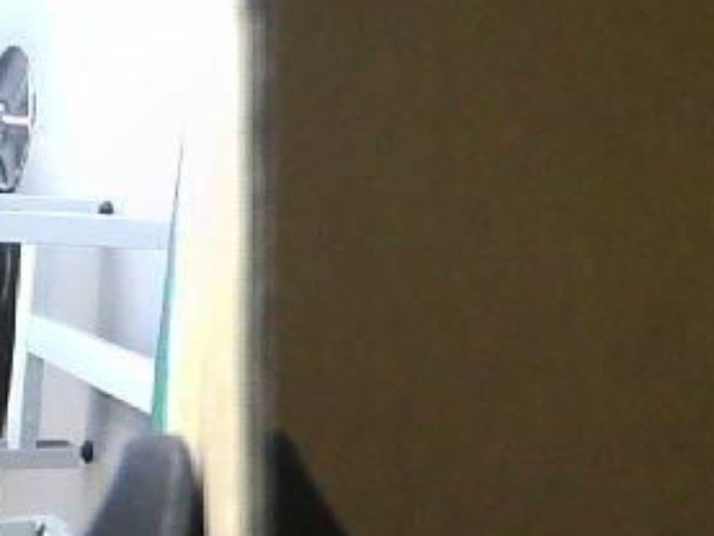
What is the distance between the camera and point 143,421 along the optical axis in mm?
2664

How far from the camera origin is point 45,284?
10.342 ft

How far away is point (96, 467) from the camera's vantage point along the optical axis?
2891 millimetres

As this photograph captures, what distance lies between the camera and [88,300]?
2.921 metres

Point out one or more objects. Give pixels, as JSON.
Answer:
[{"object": "box", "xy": [625, 155]}]

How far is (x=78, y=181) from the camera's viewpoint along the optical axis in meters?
3.048

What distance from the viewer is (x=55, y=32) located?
3.269m

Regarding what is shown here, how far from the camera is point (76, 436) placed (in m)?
3.022

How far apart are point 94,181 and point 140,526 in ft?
9.646

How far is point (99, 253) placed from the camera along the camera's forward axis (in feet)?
9.450

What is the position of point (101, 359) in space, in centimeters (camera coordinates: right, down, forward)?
(-54.4, 19.8, 269.8)

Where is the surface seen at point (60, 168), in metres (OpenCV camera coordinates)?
(-0.753, -0.252, 3.180)
